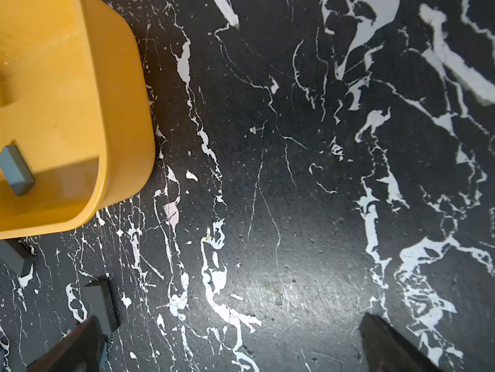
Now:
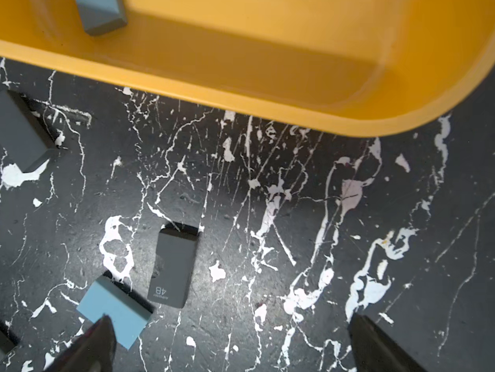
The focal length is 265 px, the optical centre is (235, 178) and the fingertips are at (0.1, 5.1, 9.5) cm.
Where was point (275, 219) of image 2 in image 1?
[139, 251]
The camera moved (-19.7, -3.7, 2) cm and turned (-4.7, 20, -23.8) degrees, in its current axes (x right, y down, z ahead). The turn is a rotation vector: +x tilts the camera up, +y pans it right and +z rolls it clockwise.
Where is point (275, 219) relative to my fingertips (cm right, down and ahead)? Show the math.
Same point in image 1: (139, 251)
Lens distortion: small
Without the rotation = (139, 251) rotated by (4.7, -20, 23.8) degrees = (-6, 167)
Disparity in x = -6 - 275 = -281 px
Pixels from centre = -6 - 235 = -241 px
Depth = (focal length × move right - pixels from centre × move ahead) / disparity = (265 × (-19.7) - (-241) × 2) / (-281) = (-5220.5 - (-482)) / (-281) = -4738.5 / (-281) = 16.9 cm
Right of the camera = (x - centre x) × depth / focal length = (275 - 235) × 16.9 / 265 = 2.6 cm
Down from the camera = (y - centre y) × depth / focal length = (219 - 178) × 16.9 / 265 = 2.6 cm
From the fingertips = (right, down, depth) - fingertips = (2.6, 2.6, 16.9) - (0.1, 5.1, 9.5) = (2.5, -2.5, 7.4) cm
Between the fingers? no
